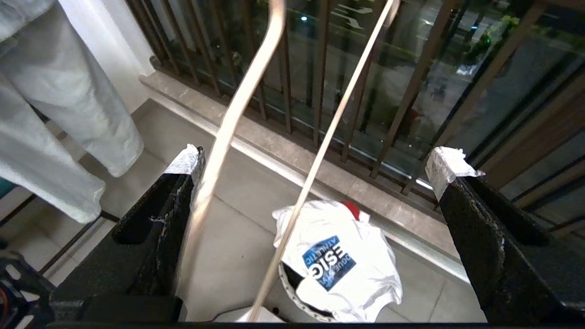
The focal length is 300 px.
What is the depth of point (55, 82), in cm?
78.5
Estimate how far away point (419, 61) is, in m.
0.66
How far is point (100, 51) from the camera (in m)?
1.28
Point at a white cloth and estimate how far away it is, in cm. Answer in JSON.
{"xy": [338, 252], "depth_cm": 97.1}
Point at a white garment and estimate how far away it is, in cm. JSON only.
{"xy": [53, 79], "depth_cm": 77.8}
